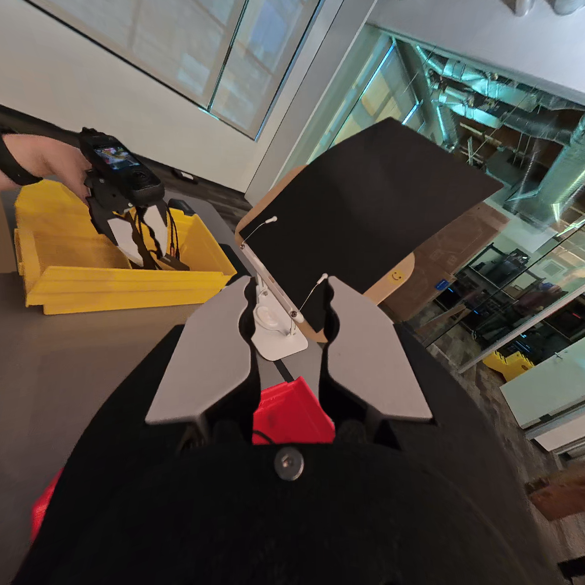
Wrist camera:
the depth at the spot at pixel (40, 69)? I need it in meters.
Approximately 1.842 meters.

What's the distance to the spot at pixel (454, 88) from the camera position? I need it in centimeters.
Approximately 332.0 centimeters.

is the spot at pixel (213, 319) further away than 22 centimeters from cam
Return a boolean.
False

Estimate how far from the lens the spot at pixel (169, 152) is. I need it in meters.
Approximately 2.749 meters.

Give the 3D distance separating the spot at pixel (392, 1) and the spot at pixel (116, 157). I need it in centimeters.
Approximately 377.7 centimeters.

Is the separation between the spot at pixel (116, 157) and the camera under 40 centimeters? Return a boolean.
True

